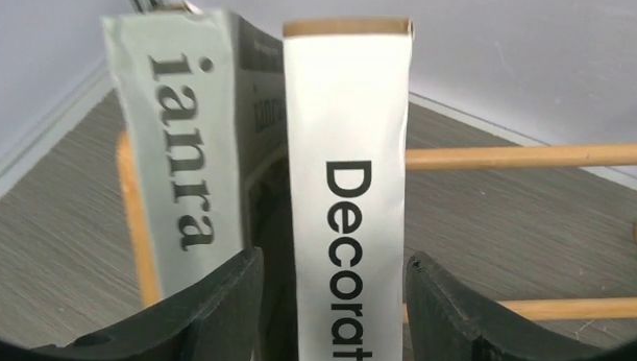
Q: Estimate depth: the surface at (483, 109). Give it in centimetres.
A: 47.3 cm.
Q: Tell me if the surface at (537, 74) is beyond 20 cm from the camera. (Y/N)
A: Y.
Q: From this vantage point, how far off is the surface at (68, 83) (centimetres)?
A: 58.7 cm.
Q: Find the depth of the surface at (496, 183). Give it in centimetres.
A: 43.0 cm.
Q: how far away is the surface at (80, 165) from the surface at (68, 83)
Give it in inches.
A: 6.4 in.
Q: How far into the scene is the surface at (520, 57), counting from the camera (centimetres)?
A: 40.7 cm.
